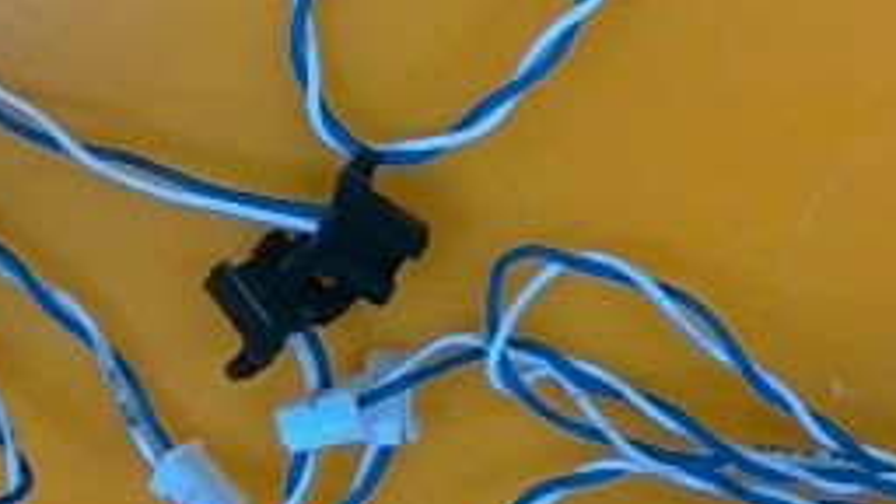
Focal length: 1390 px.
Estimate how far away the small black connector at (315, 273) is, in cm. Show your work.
Physical size ≈ 1.9 cm
Opposite edges: (236, 334), (400, 208)
Size in pixels = √((400 − 236)² + (334 − 208)²) = 207 px
Depth = focal length × physical size ÷ size in pixels = 1390 × 1.9 ÷ 207 = 12.8 cm
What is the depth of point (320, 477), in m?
0.140
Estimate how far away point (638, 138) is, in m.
0.130
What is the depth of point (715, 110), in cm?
12.9
